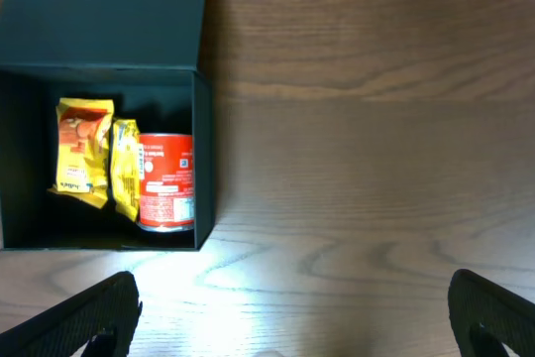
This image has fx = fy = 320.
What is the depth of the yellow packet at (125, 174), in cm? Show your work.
Actual span ≈ 10.8 cm
Edge pixels: (123, 214), (129, 119)
Span in the image = √((129 - 123)² + (214 - 119)²) = 95 px
Distance from the camera = focal length · actual span / span in the image = 320 · 10.8 / 95 = 36.4 cm
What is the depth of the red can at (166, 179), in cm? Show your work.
Actual span ≈ 10.1 cm
Edge pixels: (166, 134), (166, 231)
Span in the image = 231 - 134 = 97 px
Distance from the camera = focal length · actual span / span in the image = 320 · 10.1 / 97 = 33.3 cm
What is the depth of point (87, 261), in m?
0.406
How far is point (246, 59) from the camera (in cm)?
38.4
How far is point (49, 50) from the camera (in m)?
0.296
